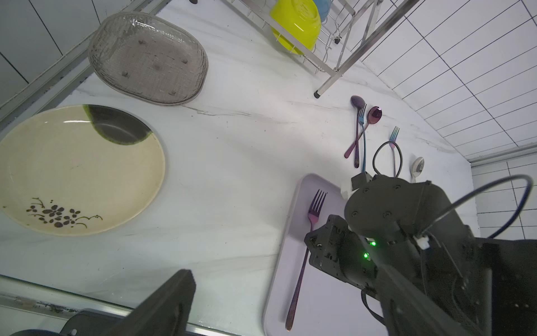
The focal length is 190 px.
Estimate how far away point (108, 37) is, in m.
0.268
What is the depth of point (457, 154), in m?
0.770
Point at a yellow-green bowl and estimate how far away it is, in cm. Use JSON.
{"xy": [295, 14], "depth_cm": 35.3}
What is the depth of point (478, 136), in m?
0.672
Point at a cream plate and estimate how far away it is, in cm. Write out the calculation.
Pixel: (82, 166)
Edge pixels: (82, 105), (82, 235)
Size in pixels = 235 - 105 = 130 px
Actual size ≈ 14.8 cm
Distance from the camera = focal length * actual size / size in pixels = 190 * 14.8 / 130 = 21.6 cm
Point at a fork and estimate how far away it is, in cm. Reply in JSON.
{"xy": [314, 211], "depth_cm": 36.2}
